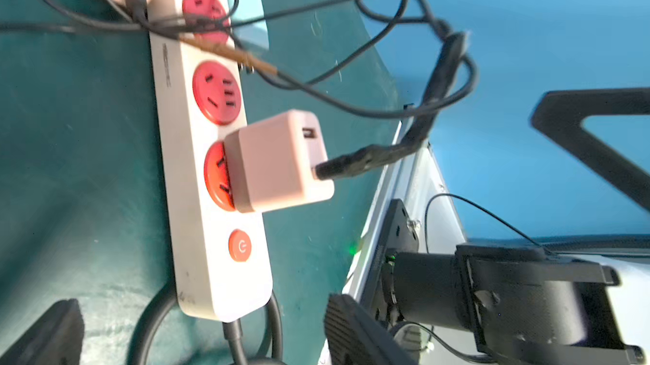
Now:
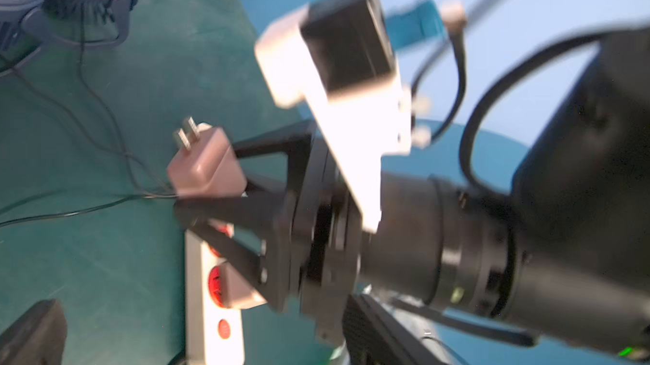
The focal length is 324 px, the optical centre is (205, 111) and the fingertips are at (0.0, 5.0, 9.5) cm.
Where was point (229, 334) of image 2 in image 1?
[249, 253]
